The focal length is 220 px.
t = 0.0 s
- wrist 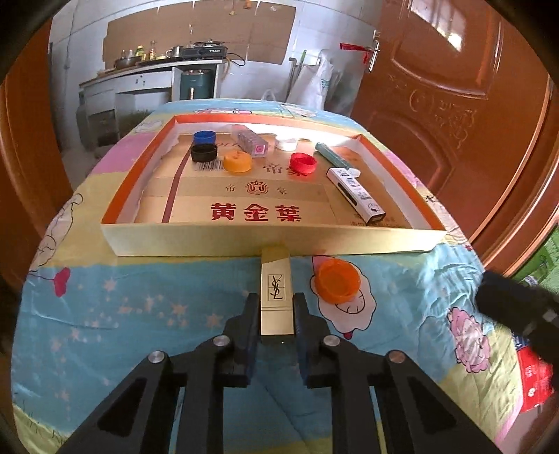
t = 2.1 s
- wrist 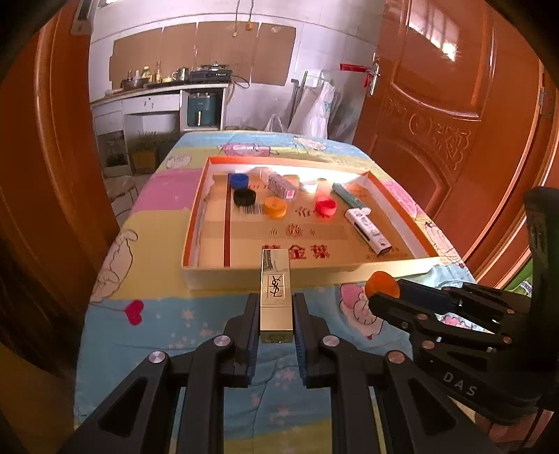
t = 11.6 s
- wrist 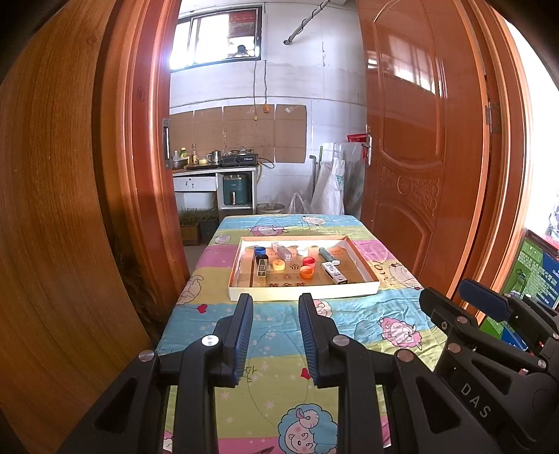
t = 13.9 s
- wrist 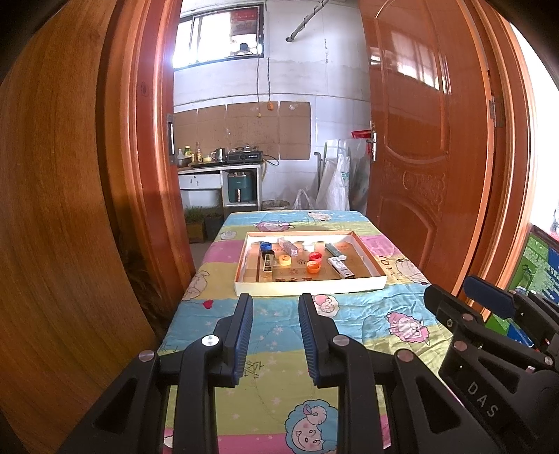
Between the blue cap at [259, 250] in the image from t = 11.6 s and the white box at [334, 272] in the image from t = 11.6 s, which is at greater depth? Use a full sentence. Of the pair the blue cap at [259, 250] in the image from t = 11.6 s and the white box at [334, 272] in the image from t = 11.6 s, the one farther out is the blue cap.
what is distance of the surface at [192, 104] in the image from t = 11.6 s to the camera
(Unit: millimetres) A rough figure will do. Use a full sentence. The depth of the surface at [192, 104] in the image from t = 11.6 s is 1866 millimetres.
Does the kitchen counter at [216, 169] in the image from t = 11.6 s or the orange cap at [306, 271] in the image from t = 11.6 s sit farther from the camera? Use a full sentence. Of the kitchen counter at [216, 169] in the image from t = 11.6 s and the orange cap at [306, 271] in the image from t = 11.6 s, the one farther from the camera is the kitchen counter.
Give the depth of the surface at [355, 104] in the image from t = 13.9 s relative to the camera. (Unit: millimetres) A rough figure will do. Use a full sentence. The distance between the lens and the surface at [355, 104] in the image from t = 13.9 s is 1903 millimetres.
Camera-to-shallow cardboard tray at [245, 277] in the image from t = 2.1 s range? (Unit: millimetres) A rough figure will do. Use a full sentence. Along the camera's viewing axis, the shallow cardboard tray at [245, 277] in the image from t = 2.1 s is 177 millimetres out.
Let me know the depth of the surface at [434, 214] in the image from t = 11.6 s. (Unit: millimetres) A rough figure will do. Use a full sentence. From where the picture was taken, the surface at [434, 214] in the image from t = 11.6 s is about 636 millimetres away.
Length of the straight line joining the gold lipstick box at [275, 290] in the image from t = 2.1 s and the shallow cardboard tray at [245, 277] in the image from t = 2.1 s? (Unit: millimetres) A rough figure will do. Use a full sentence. The distance separating the gold lipstick box at [275, 290] in the image from t = 2.1 s and the shallow cardboard tray at [245, 277] in the image from t = 2.1 s is roughly 65 millimetres.
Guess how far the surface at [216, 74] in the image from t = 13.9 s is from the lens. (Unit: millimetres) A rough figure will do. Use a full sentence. The z-distance from the camera to the surface at [216, 74] in the image from t = 13.9 s is 1739 millimetres.
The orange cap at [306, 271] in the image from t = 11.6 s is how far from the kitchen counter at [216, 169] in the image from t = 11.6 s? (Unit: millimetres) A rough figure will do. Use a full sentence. In the real scene, the kitchen counter at [216, 169] in the image from t = 11.6 s and the orange cap at [306, 271] in the image from t = 11.6 s are separated by 1532 millimetres, point to point.
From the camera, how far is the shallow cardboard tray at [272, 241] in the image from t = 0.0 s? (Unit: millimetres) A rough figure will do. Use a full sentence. In camera coordinates, the shallow cardboard tray at [272, 241] in the image from t = 0.0 s has a depth of 139 millimetres.
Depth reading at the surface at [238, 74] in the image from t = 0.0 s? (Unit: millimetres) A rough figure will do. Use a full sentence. The depth at the surface at [238, 74] in the image from t = 0.0 s is 1429 millimetres.
